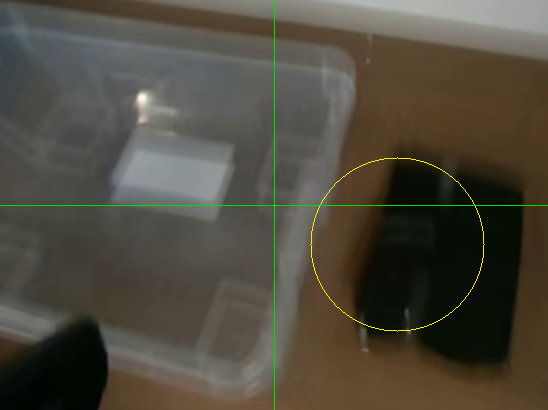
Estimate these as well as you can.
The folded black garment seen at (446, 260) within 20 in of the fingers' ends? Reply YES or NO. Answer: YES
